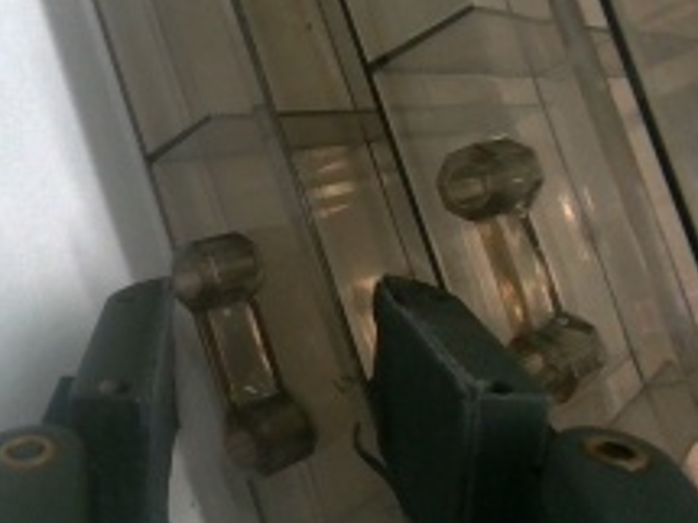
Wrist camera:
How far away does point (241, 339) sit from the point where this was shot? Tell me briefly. 3.7 inches.
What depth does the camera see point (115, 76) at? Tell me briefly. Roughly 4.4 inches.
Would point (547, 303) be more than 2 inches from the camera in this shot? yes
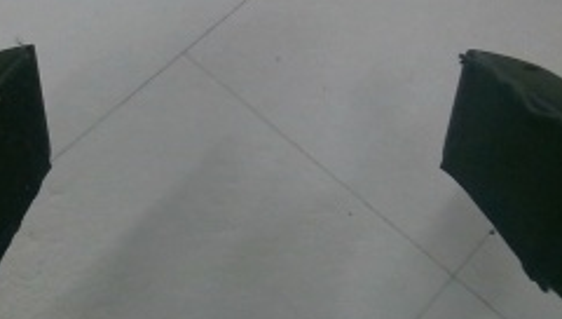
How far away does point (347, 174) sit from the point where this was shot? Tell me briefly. 5.2 inches.
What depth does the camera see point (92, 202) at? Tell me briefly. Roughly 5.1 inches.
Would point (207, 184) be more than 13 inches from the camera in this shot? no
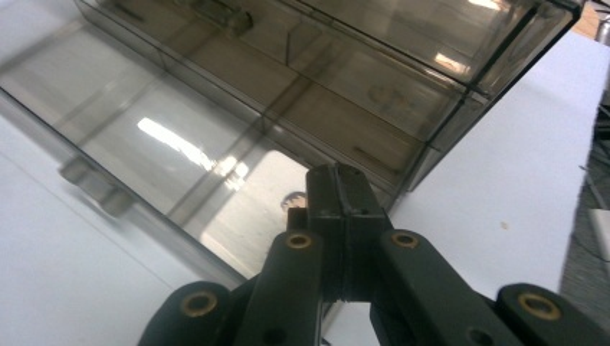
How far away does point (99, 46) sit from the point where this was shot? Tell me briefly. 7.6 inches.
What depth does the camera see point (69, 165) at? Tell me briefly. Roughly 5.4 inches.
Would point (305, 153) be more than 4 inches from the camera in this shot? yes
